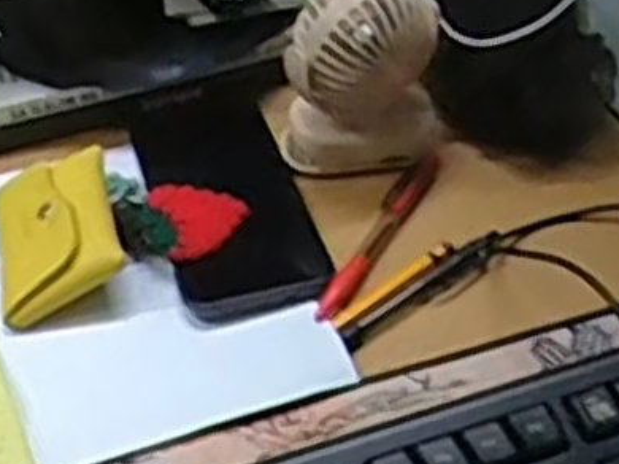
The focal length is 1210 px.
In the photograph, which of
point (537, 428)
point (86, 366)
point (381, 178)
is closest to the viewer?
point (537, 428)

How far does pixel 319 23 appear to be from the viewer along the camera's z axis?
600 millimetres

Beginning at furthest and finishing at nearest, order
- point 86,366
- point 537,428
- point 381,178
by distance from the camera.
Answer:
1. point 381,178
2. point 86,366
3. point 537,428

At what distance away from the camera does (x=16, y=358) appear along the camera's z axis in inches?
22.12

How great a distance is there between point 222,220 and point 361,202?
0.08 m

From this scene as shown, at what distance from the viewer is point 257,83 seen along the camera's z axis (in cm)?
72.1

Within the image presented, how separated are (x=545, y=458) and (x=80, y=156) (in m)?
0.29

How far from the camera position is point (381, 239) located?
2.010 feet

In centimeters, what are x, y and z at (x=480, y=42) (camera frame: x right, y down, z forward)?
(8.7, -9.7, 62.1)

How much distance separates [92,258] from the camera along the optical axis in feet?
1.88

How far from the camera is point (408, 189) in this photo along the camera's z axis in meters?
0.64

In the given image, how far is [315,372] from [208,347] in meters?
0.05

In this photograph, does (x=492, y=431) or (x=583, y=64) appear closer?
(x=492, y=431)

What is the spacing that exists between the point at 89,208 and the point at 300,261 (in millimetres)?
147

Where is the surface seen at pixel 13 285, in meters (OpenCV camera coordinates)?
(-0.144, 0.026, 0.585)

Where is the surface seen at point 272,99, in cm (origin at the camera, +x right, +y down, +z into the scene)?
(-2.1, -7.5, 68.5)

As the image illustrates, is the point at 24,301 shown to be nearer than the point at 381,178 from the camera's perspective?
Yes

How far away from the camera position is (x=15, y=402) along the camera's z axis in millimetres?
543

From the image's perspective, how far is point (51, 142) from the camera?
0.68 meters

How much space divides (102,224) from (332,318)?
0.398 ft

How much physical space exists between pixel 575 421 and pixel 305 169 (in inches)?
9.25

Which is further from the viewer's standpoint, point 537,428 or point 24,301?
point 24,301

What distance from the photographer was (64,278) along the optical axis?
57.5 cm
